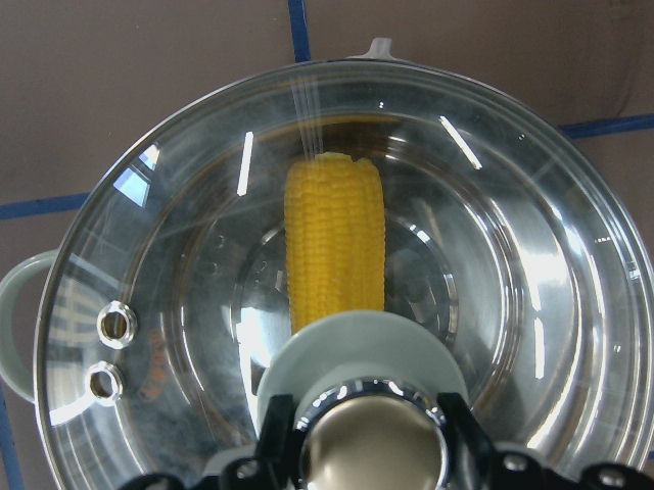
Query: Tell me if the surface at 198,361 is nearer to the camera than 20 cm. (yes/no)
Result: No.
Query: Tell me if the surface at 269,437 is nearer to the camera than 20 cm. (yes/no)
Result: Yes.
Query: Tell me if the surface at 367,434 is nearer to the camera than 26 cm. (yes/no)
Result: Yes.
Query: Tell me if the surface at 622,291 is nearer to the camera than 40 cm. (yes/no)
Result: Yes.
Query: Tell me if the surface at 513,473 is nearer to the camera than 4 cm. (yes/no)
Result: No.
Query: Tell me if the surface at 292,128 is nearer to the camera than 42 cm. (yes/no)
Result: Yes.
